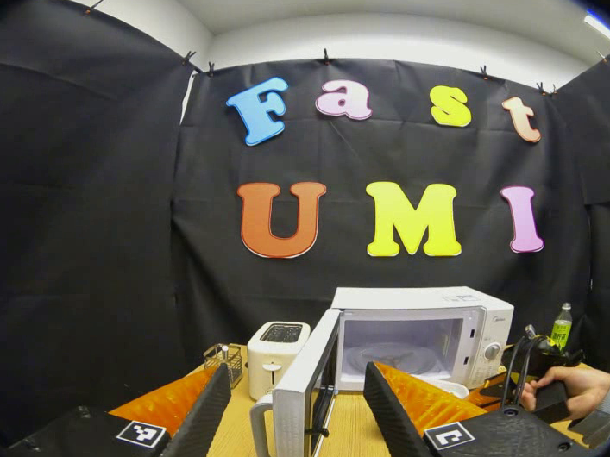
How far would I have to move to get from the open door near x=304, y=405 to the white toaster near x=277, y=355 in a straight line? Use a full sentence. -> The Euclidean distance from the open door near x=304, y=405 to the white toaster near x=277, y=355 measures 0.28 meters.
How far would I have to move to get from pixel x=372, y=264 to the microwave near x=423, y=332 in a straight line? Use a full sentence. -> The Euclidean distance from pixel x=372, y=264 to the microwave near x=423, y=332 measures 0.34 meters.
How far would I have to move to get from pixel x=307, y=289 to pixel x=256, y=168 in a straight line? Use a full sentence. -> The Euclidean distance from pixel x=307, y=289 to pixel x=256, y=168 measures 0.52 meters.
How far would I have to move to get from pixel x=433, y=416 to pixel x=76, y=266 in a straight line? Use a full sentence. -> The Euclidean distance from pixel x=433, y=416 to pixel x=76, y=266 measures 0.84 meters.
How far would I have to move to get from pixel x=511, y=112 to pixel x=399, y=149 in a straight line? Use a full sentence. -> The Euclidean distance from pixel x=511, y=112 to pixel x=399, y=149 measures 0.65 meters.
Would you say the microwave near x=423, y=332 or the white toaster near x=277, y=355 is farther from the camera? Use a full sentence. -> Of the microwave near x=423, y=332 and the white toaster near x=277, y=355, the more distant from the viewpoint is the microwave.
